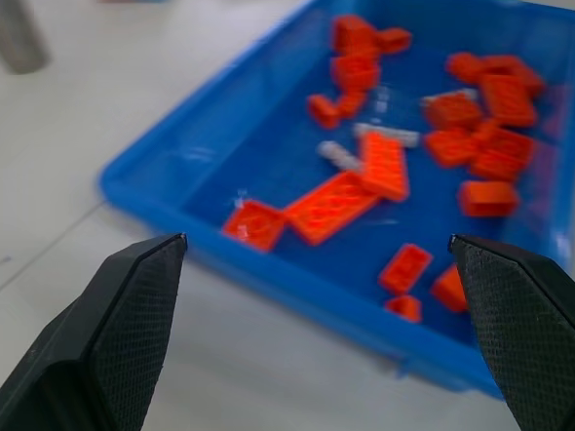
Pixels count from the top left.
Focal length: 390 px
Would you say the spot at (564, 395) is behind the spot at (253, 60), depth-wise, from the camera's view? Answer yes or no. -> no
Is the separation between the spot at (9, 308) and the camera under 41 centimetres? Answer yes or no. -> yes
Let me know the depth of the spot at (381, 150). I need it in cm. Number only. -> 27.2
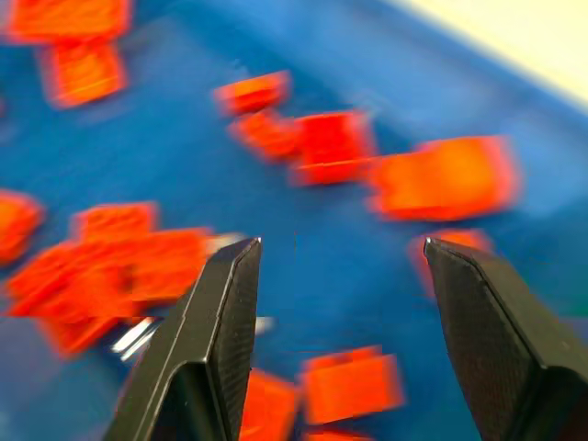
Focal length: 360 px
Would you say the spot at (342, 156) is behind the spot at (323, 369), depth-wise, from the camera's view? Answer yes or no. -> yes
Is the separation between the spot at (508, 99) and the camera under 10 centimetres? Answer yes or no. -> no
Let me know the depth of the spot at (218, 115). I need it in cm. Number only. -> 20.3
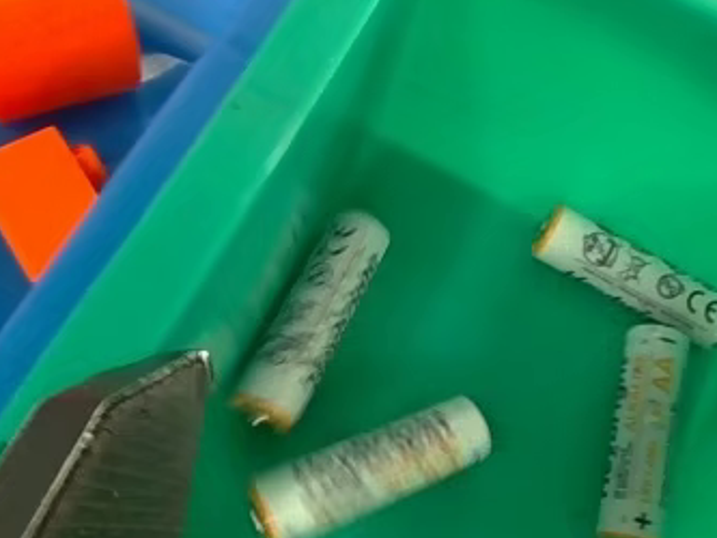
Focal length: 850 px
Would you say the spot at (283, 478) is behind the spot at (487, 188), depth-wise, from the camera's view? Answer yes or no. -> no
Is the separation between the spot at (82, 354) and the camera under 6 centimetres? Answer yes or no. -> no
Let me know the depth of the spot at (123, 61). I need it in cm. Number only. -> 18.9
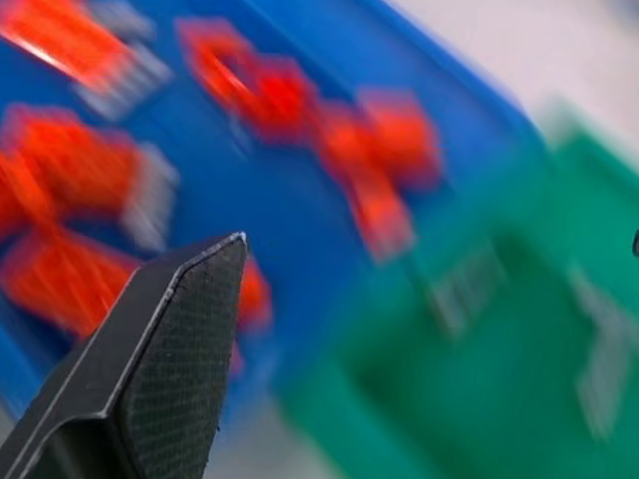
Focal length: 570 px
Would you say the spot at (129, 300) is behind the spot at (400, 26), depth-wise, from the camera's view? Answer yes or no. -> no
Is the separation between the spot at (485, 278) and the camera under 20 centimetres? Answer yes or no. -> no
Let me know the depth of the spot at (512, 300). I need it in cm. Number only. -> 25.1
